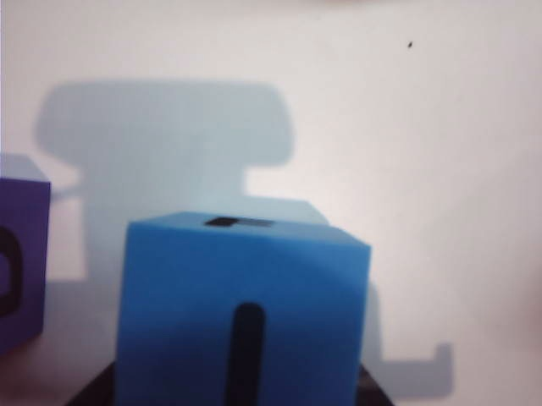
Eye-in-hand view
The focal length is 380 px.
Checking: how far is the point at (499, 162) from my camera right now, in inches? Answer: It's roughly 5 inches from the lens.
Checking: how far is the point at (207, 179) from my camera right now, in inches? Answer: It's roughly 5 inches from the lens.
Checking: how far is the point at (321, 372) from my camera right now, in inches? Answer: It's roughly 3 inches from the lens.
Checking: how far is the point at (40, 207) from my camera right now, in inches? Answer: It's roughly 5 inches from the lens.
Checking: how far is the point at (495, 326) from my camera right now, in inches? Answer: It's roughly 5 inches from the lens.
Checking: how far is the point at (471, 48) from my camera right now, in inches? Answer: It's roughly 5 inches from the lens.
